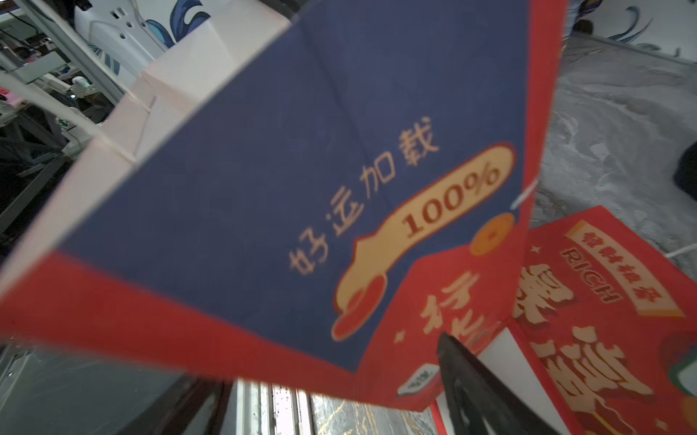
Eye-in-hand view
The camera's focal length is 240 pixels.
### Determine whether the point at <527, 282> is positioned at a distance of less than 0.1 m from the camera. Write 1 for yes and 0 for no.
0

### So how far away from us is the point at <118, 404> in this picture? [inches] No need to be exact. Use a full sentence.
The distance between the lens and the point at <118, 404> is 13 in.

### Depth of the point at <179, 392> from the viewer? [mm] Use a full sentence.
The distance between the lens and the point at <179, 392> is 67 mm.

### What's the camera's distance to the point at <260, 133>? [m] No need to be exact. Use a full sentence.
The z-distance from the camera to the point at <260, 133> is 0.05 m.

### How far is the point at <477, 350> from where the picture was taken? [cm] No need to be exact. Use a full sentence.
The camera is separated from the point at <477, 350> by 21 cm.

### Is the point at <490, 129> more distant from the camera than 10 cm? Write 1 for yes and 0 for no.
0

